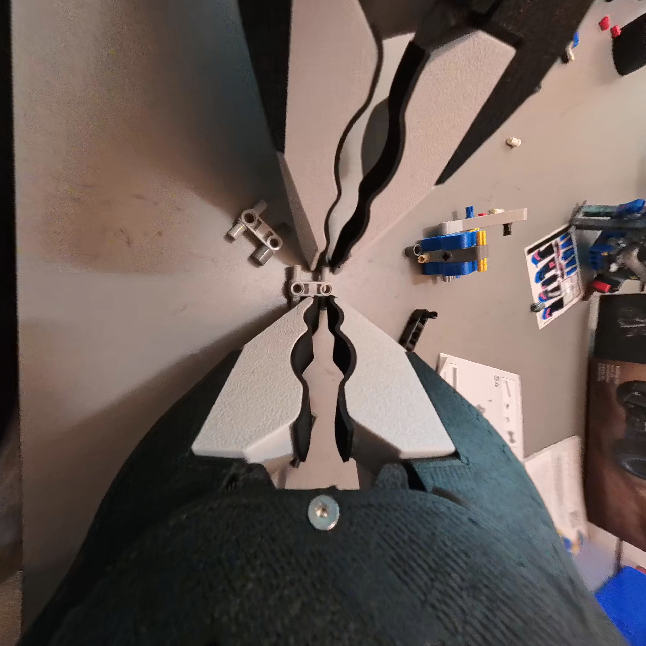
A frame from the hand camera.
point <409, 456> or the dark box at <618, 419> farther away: the dark box at <618, 419>
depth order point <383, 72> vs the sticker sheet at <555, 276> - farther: the sticker sheet at <555, 276>
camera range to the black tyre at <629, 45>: 26.8 centimetres
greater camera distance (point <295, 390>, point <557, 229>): point <557, 229>
